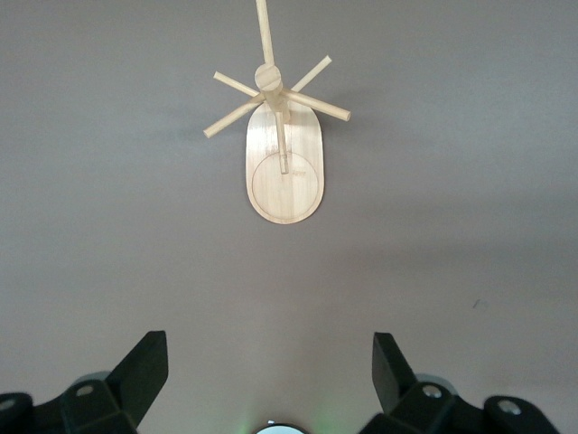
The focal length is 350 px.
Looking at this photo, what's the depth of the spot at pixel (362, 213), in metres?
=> about 0.635m
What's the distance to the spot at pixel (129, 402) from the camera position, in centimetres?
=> about 11.7cm
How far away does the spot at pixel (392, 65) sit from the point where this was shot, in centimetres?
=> about 59.4cm
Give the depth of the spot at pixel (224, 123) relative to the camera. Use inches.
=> about 14.4in
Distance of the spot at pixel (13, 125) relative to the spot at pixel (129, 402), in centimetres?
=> about 71.5cm
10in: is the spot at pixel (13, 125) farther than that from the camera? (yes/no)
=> yes
